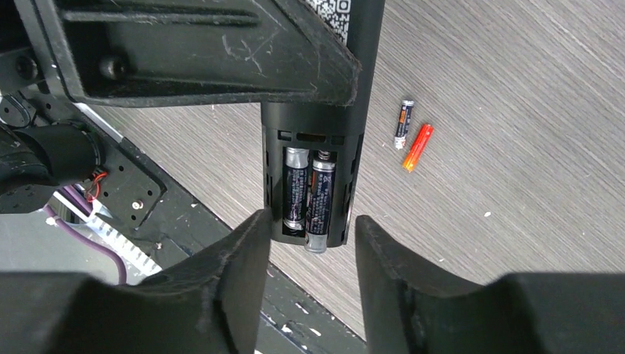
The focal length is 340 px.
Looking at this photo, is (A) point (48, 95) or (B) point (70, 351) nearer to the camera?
(B) point (70, 351)

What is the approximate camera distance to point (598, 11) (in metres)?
0.247

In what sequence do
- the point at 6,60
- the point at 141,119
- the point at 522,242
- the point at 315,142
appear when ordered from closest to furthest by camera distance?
the point at 6,60, the point at 315,142, the point at 522,242, the point at 141,119

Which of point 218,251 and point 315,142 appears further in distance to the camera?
point 315,142

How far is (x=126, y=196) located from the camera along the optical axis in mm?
372

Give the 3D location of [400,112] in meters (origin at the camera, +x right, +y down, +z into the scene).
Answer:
(0.077, -0.057, 0.297)

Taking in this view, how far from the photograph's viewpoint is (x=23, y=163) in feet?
0.891

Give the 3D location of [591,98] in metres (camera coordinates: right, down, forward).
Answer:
(0.222, -0.063, 0.263)

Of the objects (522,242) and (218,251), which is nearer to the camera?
(218,251)

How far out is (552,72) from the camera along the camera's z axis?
0.865 ft

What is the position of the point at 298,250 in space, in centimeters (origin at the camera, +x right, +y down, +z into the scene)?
(-1.5, 7.7, 35.6)

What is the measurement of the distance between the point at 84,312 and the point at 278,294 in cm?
35.7

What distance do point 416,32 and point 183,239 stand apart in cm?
31.6

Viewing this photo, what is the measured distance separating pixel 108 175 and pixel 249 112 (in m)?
0.177

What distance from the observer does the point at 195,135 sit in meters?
0.344

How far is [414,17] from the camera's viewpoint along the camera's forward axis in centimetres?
27.4

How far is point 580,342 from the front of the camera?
3.0cm

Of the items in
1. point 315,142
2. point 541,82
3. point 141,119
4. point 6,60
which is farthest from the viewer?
point 141,119

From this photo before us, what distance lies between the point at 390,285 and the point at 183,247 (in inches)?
13.78

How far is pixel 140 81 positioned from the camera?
10.5 centimetres

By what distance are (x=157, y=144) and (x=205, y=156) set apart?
5.4 centimetres

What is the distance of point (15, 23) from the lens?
91mm

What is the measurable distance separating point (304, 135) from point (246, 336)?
0.073 metres
